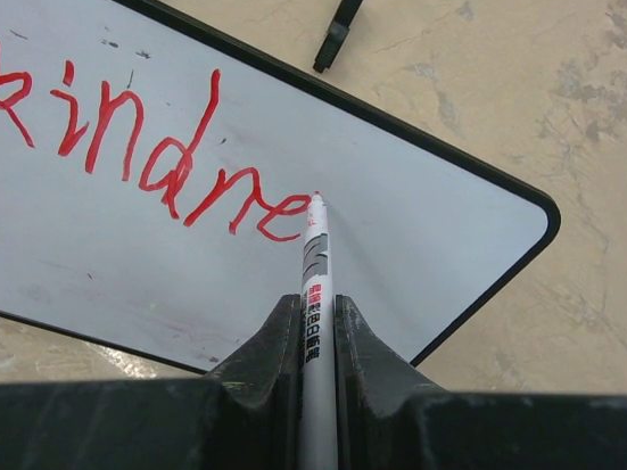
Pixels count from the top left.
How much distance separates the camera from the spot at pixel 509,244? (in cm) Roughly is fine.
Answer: 21
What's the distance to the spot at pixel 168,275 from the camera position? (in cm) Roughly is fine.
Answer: 24
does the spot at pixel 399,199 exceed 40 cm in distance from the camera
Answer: No.
